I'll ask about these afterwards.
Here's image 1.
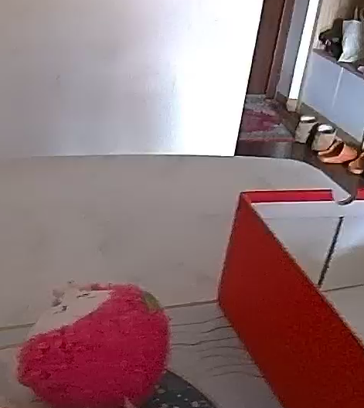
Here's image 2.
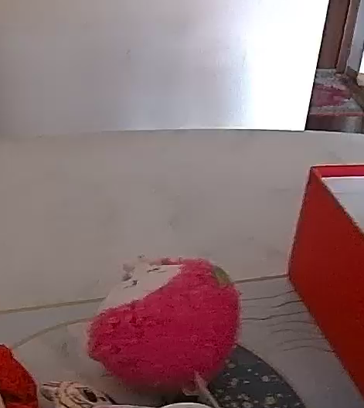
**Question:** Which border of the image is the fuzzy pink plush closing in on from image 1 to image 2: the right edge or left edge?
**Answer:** right edge

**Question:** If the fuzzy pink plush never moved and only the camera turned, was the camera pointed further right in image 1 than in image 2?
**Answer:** yes

